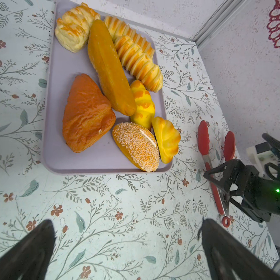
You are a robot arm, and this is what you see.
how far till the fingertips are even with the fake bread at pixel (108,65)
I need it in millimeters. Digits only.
271

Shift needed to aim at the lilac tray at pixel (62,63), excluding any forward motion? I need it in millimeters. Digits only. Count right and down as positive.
[-134, -73]

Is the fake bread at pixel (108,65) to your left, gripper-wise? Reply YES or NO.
YES

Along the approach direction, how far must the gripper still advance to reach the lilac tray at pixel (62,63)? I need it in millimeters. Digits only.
294

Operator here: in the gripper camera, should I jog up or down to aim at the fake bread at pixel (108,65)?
up

